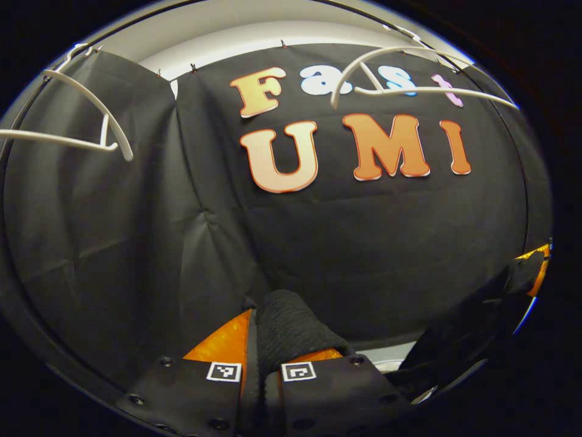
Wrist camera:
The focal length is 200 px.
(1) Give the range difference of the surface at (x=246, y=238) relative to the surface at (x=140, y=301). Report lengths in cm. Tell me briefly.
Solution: 43.0 centimetres behind.
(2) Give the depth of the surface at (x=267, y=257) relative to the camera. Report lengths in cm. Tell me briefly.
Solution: Roughly 84.0 centimetres from the viewpoint.
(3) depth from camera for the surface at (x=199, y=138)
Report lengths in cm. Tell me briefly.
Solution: Maybe 78.5 centimetres.
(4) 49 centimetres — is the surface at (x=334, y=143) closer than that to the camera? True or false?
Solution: False.
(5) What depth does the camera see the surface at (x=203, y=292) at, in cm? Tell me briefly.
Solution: It's about 72.1 centimetres away.
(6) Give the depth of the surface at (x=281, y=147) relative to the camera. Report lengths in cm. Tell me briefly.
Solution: Maybe 71.1 centimetres.
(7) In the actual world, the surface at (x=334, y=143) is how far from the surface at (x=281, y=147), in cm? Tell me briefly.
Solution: About 20.4 centimetres, straight-line.
